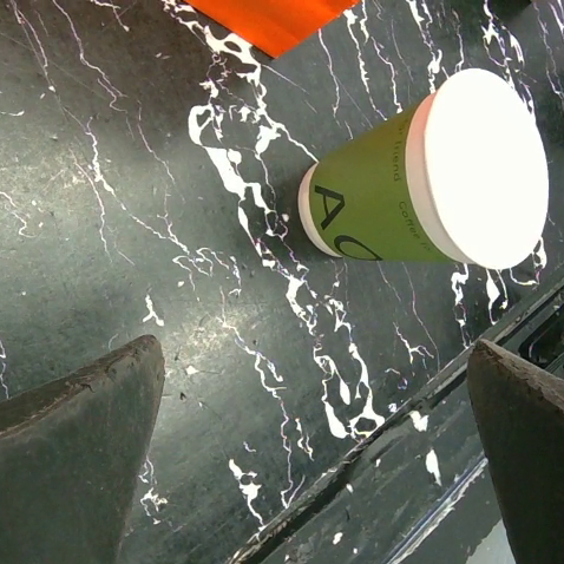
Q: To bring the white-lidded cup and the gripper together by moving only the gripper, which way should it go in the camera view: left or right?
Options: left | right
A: right
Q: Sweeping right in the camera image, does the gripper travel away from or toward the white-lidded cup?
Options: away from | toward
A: toward
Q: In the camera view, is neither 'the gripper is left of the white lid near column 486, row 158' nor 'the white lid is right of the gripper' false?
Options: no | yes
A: yes
